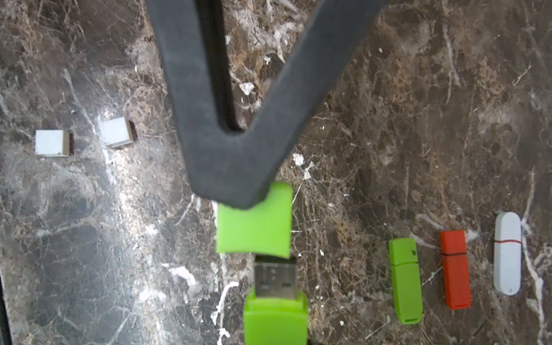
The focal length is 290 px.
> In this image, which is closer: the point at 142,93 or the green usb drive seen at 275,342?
The green usb drive seen at 275,342.
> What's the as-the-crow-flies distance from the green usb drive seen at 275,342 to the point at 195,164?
5.4 cm.
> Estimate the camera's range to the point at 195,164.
6.2 cm.
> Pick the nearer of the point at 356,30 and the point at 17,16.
The point at 356,30.
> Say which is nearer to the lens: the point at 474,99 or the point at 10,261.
The point at 10,261.
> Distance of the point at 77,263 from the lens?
19.8 cm.
